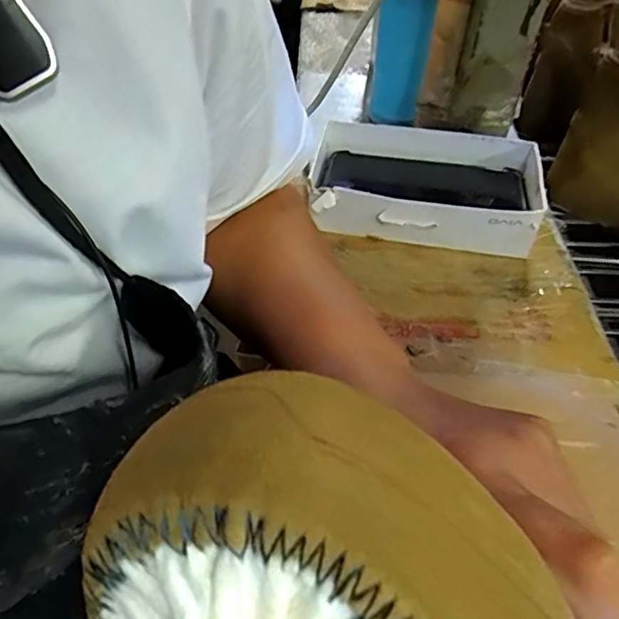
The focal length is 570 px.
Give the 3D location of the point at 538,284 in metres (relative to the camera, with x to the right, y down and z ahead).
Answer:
(0.181, -0.019, 0.452)

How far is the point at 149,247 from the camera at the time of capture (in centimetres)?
22.3

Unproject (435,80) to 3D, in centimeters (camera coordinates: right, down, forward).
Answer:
(10.8, -19.6, 48.8)

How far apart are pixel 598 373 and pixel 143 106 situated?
0.344 m

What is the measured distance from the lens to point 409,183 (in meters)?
0.533

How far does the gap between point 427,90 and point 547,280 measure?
0.638 feet

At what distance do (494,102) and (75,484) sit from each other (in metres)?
0.419

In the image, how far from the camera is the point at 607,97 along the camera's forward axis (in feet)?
1.655

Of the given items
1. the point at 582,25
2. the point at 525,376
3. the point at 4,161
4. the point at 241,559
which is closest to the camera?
the point at 241,559

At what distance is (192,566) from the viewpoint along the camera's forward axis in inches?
3.47

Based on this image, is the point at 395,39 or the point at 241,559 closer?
the point at 241,559

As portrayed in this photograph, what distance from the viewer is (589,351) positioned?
0.405m

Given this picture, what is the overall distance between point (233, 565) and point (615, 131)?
20.47 inches

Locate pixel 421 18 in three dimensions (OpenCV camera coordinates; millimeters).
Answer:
(97, -252, 495)

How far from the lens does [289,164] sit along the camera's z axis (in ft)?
1.127

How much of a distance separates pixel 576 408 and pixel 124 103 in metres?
0.332

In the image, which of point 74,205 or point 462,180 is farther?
point 462,180

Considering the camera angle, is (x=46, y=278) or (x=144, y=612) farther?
(x=46, y=278)

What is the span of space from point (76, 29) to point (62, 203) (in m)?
0.054

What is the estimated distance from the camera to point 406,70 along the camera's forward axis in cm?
52.7

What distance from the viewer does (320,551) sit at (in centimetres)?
8.1

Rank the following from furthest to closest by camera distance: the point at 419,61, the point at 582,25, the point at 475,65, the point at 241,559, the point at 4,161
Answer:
the point at 582,25 > the point at 419,61 > the point at 475,65 > the point at 4,161 > the point at 241,559

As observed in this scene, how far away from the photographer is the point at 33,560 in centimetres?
23.6
